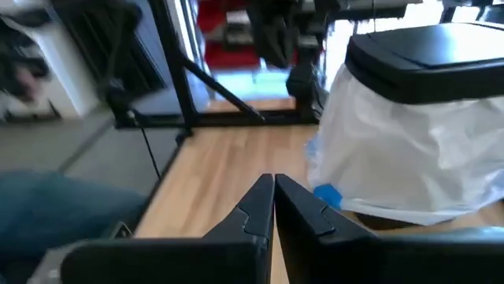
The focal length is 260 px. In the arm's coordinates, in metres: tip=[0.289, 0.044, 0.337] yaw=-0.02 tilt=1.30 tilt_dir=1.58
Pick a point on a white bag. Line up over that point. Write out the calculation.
White bag: pixel (408, 158)
Going straight down, the gripper lands: below the picture
Error right in the picture ≈ 0.178 m
Error up in the picture ≈ 0.175 m
Picture right, in the arm's axes = (cos(yaw), sin(yaw)) = (cos(-0.02), sin(-0.02)) = (1.000, -0.020)
Picture up, in the arm's axes = (-sin(yaw), cos(yaw)) = (0.020, 1.000)
Move = error right × picture right + error up × picture up = 0.178 × (1.000, -0.020) + 0.175 × (0.020, 1.000) = (0.181, 0.171) m
Goal = tip + move = (0.289, 0.044) + (0.181, 0.171) = (0.470, 0.215) m
Length of the move = √(0.181² + 0.171²) = 0.249 m
Lined up before moving (within 0.02 m)? 0.249 ≥ 0.02, so no
